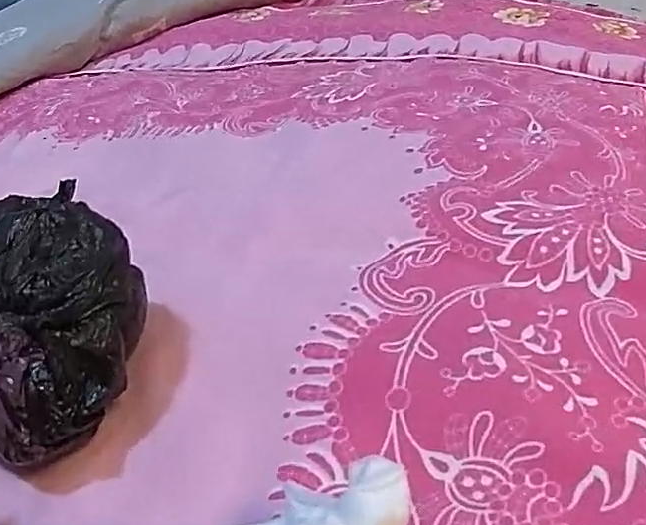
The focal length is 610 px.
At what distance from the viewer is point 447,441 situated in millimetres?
163

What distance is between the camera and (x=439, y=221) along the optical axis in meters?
0.247

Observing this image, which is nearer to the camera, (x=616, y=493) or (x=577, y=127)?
(x=616, y=493)

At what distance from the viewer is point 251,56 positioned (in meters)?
0.483

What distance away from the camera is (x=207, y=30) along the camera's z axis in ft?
1.847

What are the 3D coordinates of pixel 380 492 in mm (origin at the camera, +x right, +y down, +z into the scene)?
(11, 45, 114)

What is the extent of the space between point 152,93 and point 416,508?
1.262 ft

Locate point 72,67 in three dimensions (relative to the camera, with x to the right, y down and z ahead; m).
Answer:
(-0.249, -0.206, 0.554)

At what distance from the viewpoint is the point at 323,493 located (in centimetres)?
15.6

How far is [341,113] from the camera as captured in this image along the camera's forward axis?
1.148 feet

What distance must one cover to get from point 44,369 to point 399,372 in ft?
0.355

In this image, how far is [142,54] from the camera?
0.547 metres

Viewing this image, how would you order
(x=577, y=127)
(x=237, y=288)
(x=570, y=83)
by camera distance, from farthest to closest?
(x=570, y=83), (x=577, y=127), (x=237, y=288)

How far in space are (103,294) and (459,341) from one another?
0.368 ft

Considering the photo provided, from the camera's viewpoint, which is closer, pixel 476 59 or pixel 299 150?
pixel 299 150

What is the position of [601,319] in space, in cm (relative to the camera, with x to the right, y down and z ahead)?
(9.5, 1.7, 19.4)

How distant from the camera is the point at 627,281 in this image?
208 mm

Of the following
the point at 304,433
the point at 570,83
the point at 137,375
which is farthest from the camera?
the point at 570,83

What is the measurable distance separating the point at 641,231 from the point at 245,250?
16.3 cm

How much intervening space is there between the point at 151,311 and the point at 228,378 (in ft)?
0.174

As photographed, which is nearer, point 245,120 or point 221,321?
point 221,321

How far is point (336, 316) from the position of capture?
0.210 m

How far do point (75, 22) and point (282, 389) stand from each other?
1.750 ft
